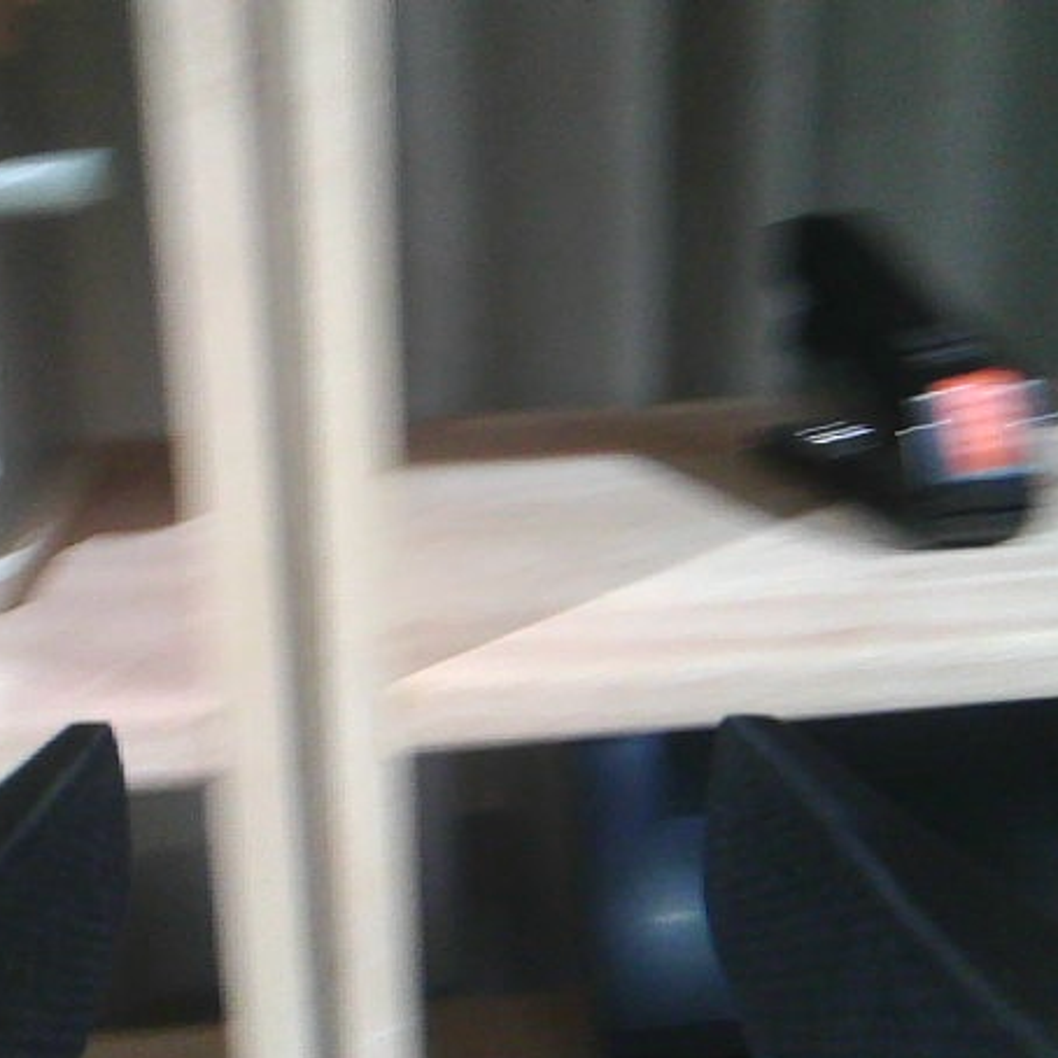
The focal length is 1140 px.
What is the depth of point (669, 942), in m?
0.58
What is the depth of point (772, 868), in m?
0.10
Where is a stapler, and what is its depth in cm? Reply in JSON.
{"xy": [930, 443], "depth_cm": 33.7}
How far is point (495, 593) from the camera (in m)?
0.32
